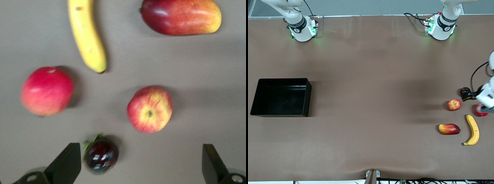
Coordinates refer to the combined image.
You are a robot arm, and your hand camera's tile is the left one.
Looking at the apple near [149, 108] and the small dark fruit near [100, 154], the one closer to the robot's fingers is the apple.
Relative to where the gripper currently aims, the deep-red round fruit near [47, 90] lies 154 millimeters to the left and 28 millimeters up.
The hand-frame displacement from the fingertips to the oblong red-yellow fruit near [181, 12] is 48 millimeters to the right, 140 millimeters up and 137 millimeters forward.
Counting only the direction the gripper points, the yellow banana near [86, 10] is ahead of the jaw tips by 168 millimeters.
